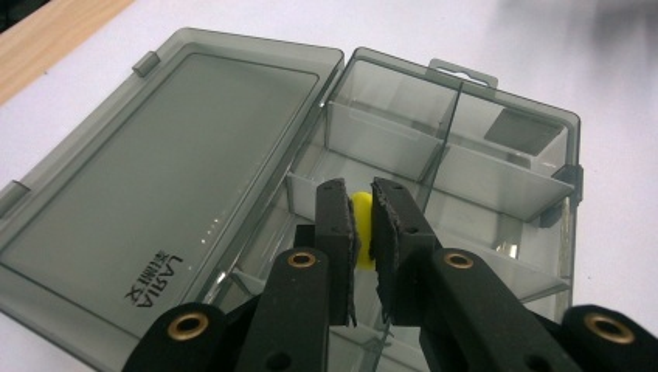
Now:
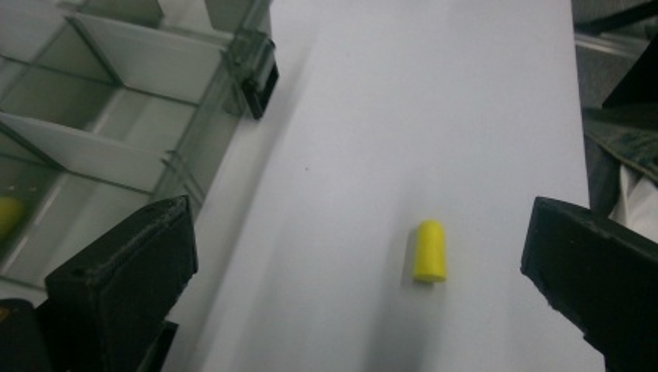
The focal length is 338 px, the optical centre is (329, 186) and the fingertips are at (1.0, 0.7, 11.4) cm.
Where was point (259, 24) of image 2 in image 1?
[574, 158]
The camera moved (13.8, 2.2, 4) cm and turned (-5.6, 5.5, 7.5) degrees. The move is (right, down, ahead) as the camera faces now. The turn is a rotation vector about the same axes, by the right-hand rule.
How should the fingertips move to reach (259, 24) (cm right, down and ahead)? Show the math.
Same point in image 1: (574, 158)
Lens distortion: small
Corrected for the turn = (574, 158) rotated by (5.6, -5.5, -7.5) degrees = (524, 99)
Shift in x = 524 - 259 = 265 px
Pixels from centre = 524 - 329 = 195 px
Depth = (focal length * move right - pixels from centre * move ahead) / shift = (338 * 13.8 - 195 * 4) / 265 = (4664.4 - 780) / 265 = 3884.4 / 265 = 14.7 cm
Right of the camera = (x - centre x) * depth / focal length = (259 - 329) * 14.7 / 338 = -3.0 cm
Down from the camera = (y - centre y) * depth / focal length = (24 - 186) * 14.7 / 338 = -7.0 cm
Offset = (right, down, depth) - fingertips = (-3.0, -7.0, 14.7) - (1.0, 0.7, 11.4) = (-4.0, -7.7, 3.3) cm
Would the fingertips close on that exact spot? no
